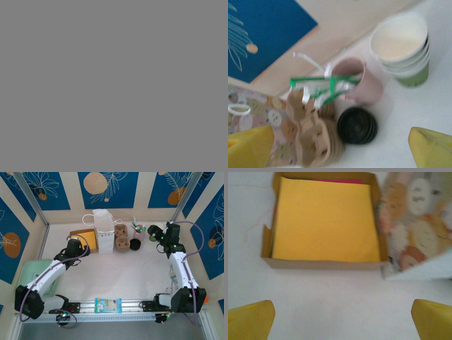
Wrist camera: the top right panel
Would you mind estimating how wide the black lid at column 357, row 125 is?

10.1 cm.

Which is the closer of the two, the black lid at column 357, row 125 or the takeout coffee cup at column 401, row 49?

The takeout coffee cup.

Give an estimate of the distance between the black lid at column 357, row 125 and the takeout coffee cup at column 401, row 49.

20.4 cm.

